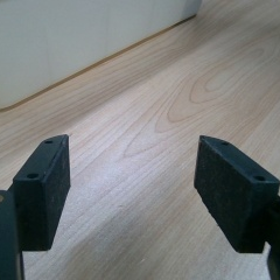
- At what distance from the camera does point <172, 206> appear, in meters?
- Estimated at 0.137 m.
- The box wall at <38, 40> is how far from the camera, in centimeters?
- Looks like 15.2 cm.
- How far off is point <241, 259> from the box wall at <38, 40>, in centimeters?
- ~16.4 cm
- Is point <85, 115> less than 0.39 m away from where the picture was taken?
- yes
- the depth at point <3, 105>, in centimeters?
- The camera is 16.2 cm from point <3, 105>.
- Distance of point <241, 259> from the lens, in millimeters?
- Around 123 mm.
